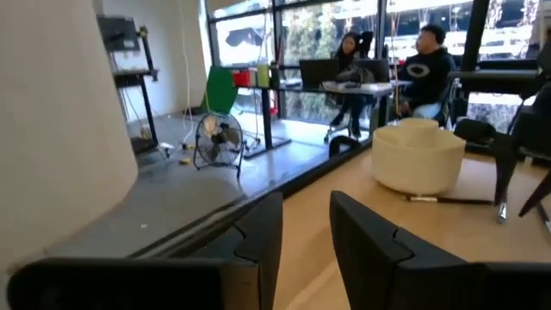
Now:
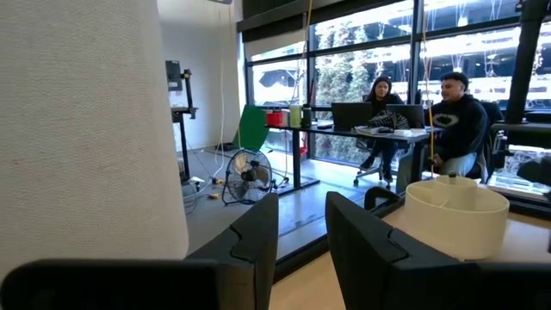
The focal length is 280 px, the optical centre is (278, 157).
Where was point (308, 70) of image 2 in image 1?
[275, 26]
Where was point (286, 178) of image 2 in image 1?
[257, 139]
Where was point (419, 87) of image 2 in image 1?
[386, 42]
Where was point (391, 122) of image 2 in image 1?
[358, 77]
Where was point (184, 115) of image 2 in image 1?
[145, 78]
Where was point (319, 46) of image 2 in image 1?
[286, 1]
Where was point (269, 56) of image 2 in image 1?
[233, 12]
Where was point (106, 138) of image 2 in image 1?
[17, 45]
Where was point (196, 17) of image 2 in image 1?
out of view
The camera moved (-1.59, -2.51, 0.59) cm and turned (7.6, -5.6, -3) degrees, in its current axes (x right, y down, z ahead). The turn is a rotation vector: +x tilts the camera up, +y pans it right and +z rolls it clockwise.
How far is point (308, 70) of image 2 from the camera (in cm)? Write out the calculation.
Same point in image 1: (275, 26)
Lens distortion: small
Without the rotation = (275, 26) rotated by (-7.6, 5.6, 3) degrees = (308, 69)
Parallax in y = 69 - 70 = -1 px, too small to triangulate
Estimated depth ≈ 412.4 cm
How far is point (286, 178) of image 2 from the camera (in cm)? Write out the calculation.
Same point in image 1: (257, 139)
Lens distortion: small
Without the rotation = (257, 139) rotated by (-7.6, 5.6, 3) degrees = (284, 176)
Parallax in x = 284 - 286 = -2 px, too small to triangulate
Estimated depth ≈ 350.3 cm
